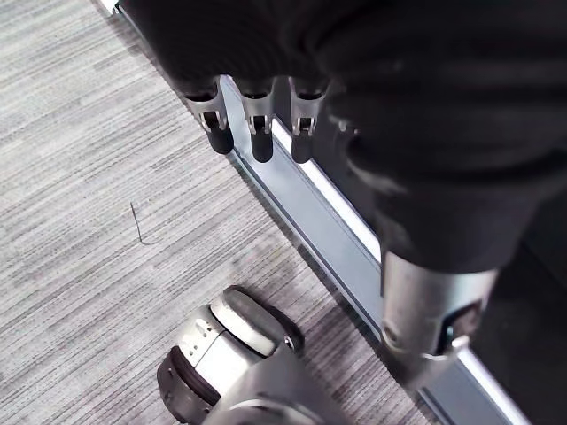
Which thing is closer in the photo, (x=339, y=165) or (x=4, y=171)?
(x=339, y=165)

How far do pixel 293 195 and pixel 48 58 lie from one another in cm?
70.6

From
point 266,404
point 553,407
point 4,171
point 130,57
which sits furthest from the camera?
point 130,57

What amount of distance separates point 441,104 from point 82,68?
85.8cm

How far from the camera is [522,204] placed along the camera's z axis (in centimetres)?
6.2

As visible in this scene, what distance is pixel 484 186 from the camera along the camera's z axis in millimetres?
60

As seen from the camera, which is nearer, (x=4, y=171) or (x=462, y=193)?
(x=462, y=193)

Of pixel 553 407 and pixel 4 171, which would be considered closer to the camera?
pixel 553 407

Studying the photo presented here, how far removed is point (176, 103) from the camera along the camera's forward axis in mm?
634

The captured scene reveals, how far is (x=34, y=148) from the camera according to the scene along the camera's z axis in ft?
1.90

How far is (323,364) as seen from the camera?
19.85 inches

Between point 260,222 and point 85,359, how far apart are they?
405 mm

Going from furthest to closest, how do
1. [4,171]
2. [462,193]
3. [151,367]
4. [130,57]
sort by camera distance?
1. [130,57]
2. [4,171]
3. [151,367]
4. [462,193]

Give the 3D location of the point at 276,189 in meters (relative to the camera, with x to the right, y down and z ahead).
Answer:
(-0.025, -0.052, 0.462)

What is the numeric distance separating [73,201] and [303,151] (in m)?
0.59

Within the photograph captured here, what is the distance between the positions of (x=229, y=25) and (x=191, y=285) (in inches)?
20.91

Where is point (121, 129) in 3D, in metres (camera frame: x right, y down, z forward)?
(-0.382, -0.203, 0.608)

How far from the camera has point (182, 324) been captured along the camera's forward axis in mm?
514

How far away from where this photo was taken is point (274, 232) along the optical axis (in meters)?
0.57

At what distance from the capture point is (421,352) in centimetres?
9.9

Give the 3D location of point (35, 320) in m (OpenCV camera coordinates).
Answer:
(-0.475, 0.187, 0.496)

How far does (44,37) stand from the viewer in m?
0.65

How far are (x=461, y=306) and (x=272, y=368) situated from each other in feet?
0.88
